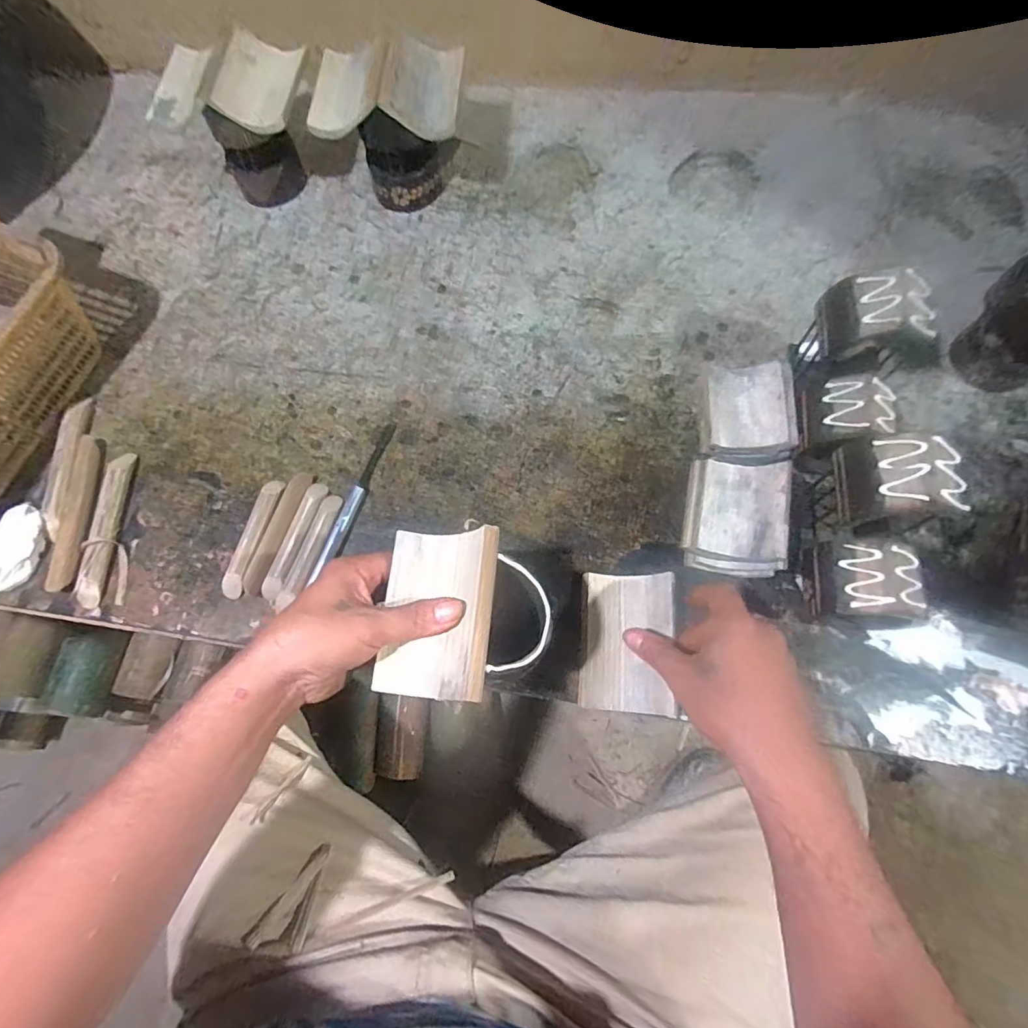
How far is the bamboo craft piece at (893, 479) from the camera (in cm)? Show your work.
Edges: (833, 485), (961, 470)
Physical size ≈ 9.2 cm
Apparent size = √((961 − 833)² + (485 − 470)²) = 129 px
Focal length ≈ 520 px
Distance from the camera = focal length × physical size ÷ apparent size = 520 × 9.2 ÷ 129 = 37.1 cm
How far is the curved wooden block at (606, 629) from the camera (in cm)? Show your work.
Edges: (628, 576), (628, 713)
Physical size ≈ 11.4 cm
Apparent size = 713 − 576 = 137 px
Distance from the camera = focal length × physical size ÷ apparent size = 520 × 11.4 ÷ 137 = 43.3 cm
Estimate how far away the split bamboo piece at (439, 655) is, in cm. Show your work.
Edges: (446, 534), (426, 699)
Physical size ≈ 11.1 cm
Apparent size = √((446 − 426)² + (699 − 534)²) = 166 px
Distance from the camera = focal length × physical size ÷ apparent size = 520 × 11.1 ÷ 166 = 34.8 cm
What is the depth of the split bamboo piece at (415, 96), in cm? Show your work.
Edges: (430, 45), (413, 134)
Physical size ≈ 9.0 cm
Apparent size = √((430 − 413)² + (134 − 45)²) = 91 px
Distance from the camera = focal length × physical size ÷ apparent size = 520 × 9.0 ÷ 91 = 51.4 cm
